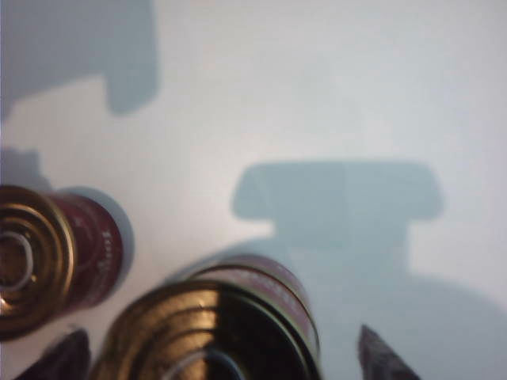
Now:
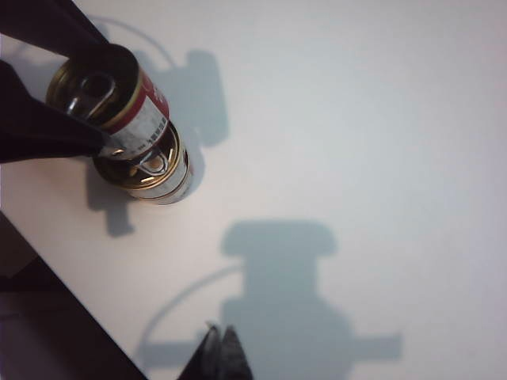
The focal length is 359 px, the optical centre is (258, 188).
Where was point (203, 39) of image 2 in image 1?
[375, 51]
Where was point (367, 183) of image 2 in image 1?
out of view
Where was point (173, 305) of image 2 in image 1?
out of view
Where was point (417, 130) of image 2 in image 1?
out of view
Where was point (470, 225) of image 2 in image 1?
out of view
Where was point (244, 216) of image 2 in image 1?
out of view
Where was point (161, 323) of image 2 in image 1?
out of view
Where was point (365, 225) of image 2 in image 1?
out of view
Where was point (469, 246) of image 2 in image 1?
out of view
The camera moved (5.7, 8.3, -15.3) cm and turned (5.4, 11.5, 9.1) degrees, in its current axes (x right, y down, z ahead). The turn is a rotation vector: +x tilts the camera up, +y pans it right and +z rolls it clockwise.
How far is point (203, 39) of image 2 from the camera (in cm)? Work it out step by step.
In image 1: (375, 51)
Lens distortion: small
With the camera's turn undone = (375, 51) rotated by (-5.4, -11.5, -9.1) degrees = (278, 83)
Disparity in x = 278 - 203 = 75 px
Pixels from centre = 278 - 258 = 20 px
Depth = (focal length * move right - pixels from centre * move ahead) / disparity = (359 * 5.7 - 20 * (-15.3)) / 75 = (2046.3 - (-306)) / 75 = 2352.3 / 75 = 31.4 cm
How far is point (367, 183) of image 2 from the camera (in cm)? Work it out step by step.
In image 1: out of view, so can't triangulate
Estimated depth: about 30.7 cm
